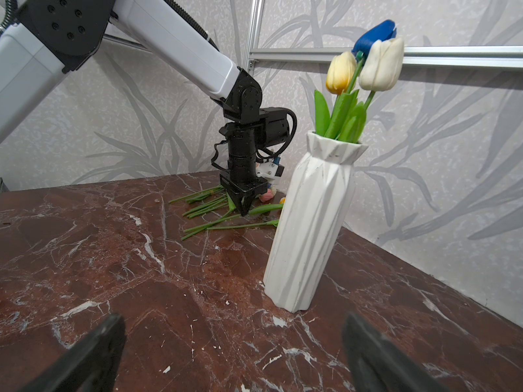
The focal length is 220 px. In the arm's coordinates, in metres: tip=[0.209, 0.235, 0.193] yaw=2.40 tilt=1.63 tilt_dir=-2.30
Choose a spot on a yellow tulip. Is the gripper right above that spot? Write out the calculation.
Yellow tulip: pixel (342, 66)
Going straight down, the gripper lands: below the image
Gap right in the image: about 0.118 m
Gap up in the image: about 0.231 m
Image right, in the arm's axes = (cos(yaw), sin(yaw)) = (cos(2.40), sin(2.40)) = (-0.737, 0.675)
Image up, in the arm's axes = (-sin(yaw), cos(yaw)) = (-0.675, -0.737)
Move = gap right * image right + gap up * image up = 0.118 * (-0.737, 0.675) + 0.231 * (-0.675, -0.737) = (-0.243, -0.091) m
Target = tip + move = (0.209, 0.235) + (-0.243, -0.091) = (-0.034, 0.144) m
Distance to move = sqrt((-0.243)^2 + (-0.091)^2) = 0.259 m
Lined up (within 0.02 m)? 0.259 >= 0.02, so no
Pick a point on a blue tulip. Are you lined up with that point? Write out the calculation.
Blue tulip: pixel (384, 31)
Going straight down, the gripper lands: below the image
Gap right in the image: about 0.139 m
Gap up in the image: about 0.203 m
Image right, in the arm's axes = (cos(yaw), sin(yaw)) = (cos(2.40), sin(2.40)) = (-0.737, 0.675)
Image up, in the arm's axes = (-sin(yaw), cos(yaw)) = (-0.675, -0.737)
Move = gap right * image right + gap up * image up = 0.139 * (-0.737, 0.675) + 0.203 * (-0.675, -0.737) = (-0.239, -0.056) m
Target = tip + move = (0.209, 0.235) + (-0.239, -0.056) = (-0.030, 0.179) m
Distance to move = sqrt((-0.239)^2 + (-0.056)^2) = 0.245 m
Lined up (within 0.02 m)? 0.245 >= 0.02, so no
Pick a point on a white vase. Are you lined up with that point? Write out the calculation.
White vase: pixel (318, 198)
Going straight down, the gripper lands: below the image
Gap right in the image: about 0.113 m
Gap up in the image: about 0.181 m
Image right, in the arm's axes = (cos(yaw), sin(yaw)) = (cos(2.40), sin(2.40)) = (-0.737, 0.675)
Image up, in the arm's axes = (-sin(yaw), cos(yaw)) = (-0.675, -0.737)
Move = gap right * image right + gap up * image up = 0.113 * (-0.737, 0.675) + 0.181 * (-0.675, -0.737) = (-0.205, -0.057) m
Target = tip + move = (0.209, 0.235) + (-0.205, -0.057) = (0.004, 0.178) m
Distance to move = sqrt((-0.205)^2 + (-0.057)^2) = 0.213 m
Lined up (within 0.02 m)? 0.213 >= 0.02, so no
